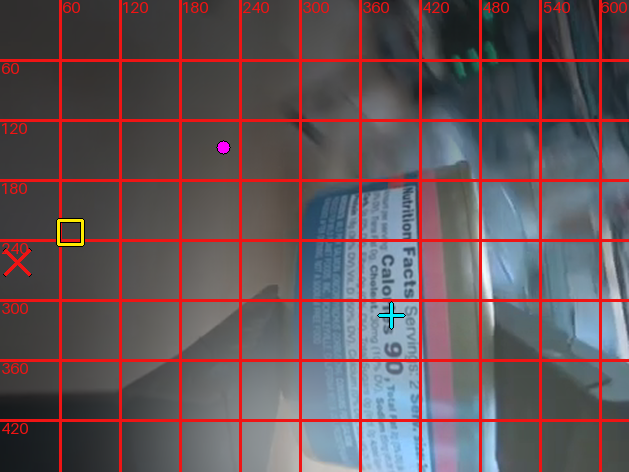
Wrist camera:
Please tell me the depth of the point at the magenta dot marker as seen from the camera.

26.7 centimeters.

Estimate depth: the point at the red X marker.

17.5 centimeters.

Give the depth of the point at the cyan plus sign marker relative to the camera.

8.0 centimeters.

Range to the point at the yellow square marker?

19.2 centimeters.

